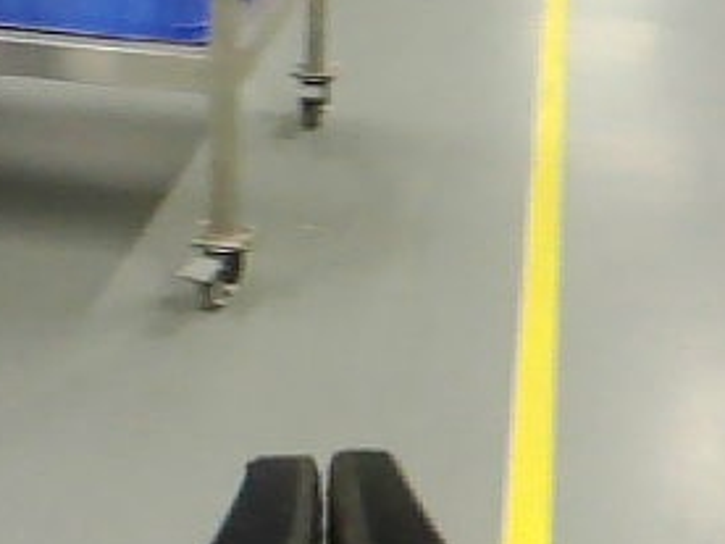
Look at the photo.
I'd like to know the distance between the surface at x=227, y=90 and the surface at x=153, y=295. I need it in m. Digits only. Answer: 0.31
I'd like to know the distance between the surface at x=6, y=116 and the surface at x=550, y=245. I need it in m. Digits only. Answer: 1.15
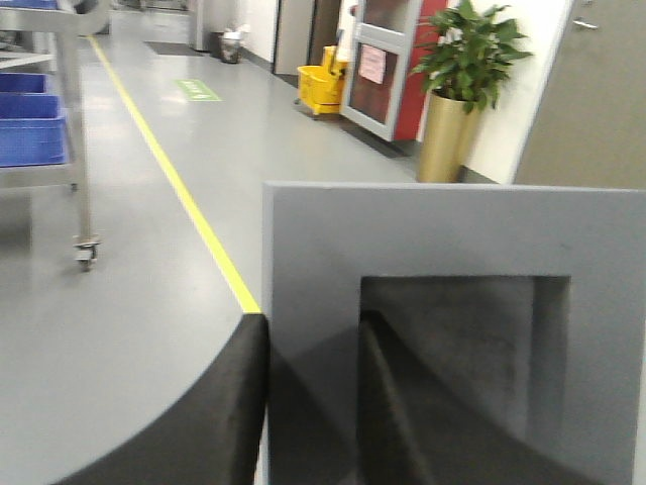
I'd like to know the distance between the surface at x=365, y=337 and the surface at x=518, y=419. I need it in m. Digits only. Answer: 0.07
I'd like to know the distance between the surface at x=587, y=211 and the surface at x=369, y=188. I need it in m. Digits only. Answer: 0.06
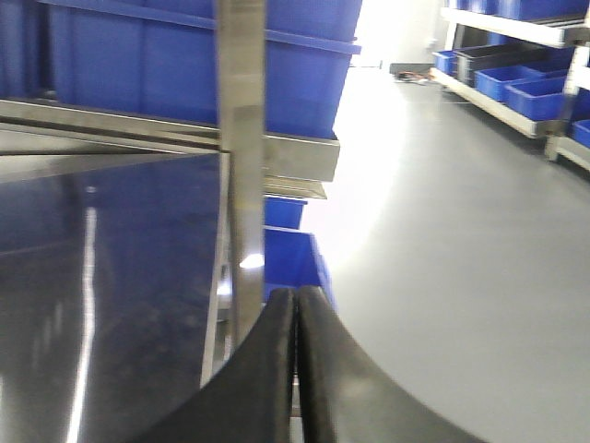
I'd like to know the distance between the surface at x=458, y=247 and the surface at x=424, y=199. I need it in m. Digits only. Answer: 0.46
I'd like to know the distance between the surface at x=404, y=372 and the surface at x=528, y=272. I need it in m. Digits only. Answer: 0.78
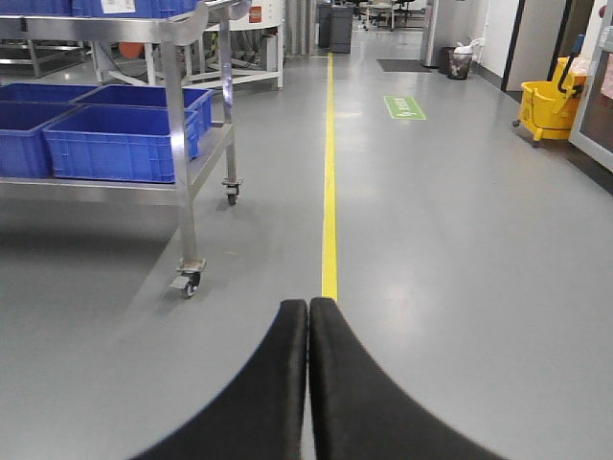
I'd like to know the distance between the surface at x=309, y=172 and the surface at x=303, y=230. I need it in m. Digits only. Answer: 0.68
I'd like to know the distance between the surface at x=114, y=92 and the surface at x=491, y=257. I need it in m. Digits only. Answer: 1.72
